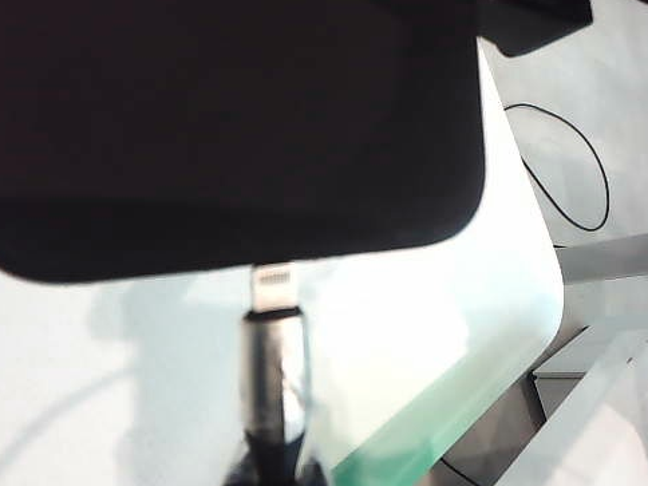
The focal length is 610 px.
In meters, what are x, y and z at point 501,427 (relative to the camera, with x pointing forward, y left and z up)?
(1.428, -0.416, -0.433)

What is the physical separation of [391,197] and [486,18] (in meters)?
0.062

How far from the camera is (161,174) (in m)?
0.079

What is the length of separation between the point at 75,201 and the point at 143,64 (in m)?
0.019

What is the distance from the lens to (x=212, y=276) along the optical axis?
0.246 metres

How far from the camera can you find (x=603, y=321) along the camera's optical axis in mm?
1735

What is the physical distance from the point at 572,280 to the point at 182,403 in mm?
944

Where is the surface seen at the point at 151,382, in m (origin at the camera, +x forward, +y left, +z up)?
(0.224, 0.062, -0.051)

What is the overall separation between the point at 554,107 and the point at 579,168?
19.9cm

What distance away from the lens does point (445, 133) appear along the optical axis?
9.8cm

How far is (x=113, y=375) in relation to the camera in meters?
0.216

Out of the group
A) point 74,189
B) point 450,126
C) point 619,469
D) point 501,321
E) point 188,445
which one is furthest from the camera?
point 501,321

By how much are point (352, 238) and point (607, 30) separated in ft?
8.006

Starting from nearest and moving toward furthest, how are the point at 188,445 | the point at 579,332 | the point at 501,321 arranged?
the point at 188,445 → the point at 501,321 → the point at 579,332

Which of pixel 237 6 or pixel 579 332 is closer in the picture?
pixel 237 6

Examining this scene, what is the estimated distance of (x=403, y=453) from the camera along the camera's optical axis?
29.8 cm

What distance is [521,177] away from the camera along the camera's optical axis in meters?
0.407

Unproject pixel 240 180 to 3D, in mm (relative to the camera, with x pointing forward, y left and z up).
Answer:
(83, 11, 9)

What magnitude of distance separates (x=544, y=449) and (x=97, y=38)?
27.6cm

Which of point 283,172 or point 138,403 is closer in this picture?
point 283,172

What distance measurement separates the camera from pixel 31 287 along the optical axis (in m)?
0.204

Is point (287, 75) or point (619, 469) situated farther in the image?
point (619, 469)

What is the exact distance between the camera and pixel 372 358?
29.5 cm
